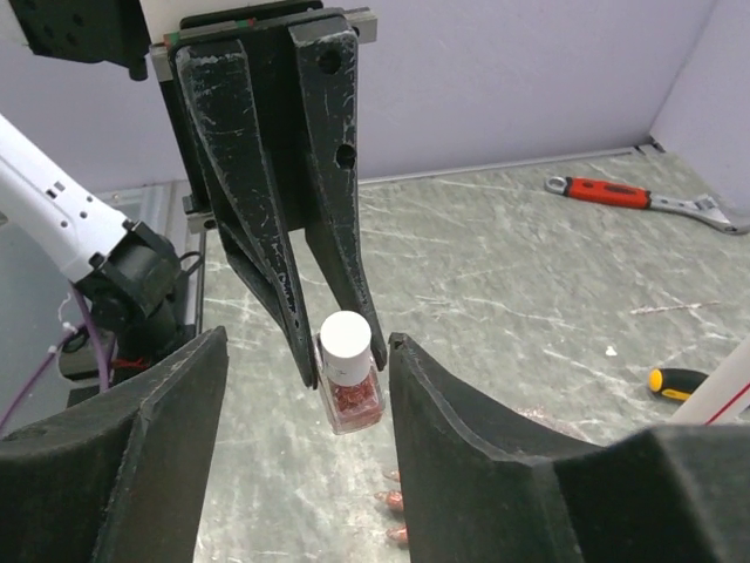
Input: Follow the gripper's pointing line: does it get within 4 cm of the bottle?
Output: Yes
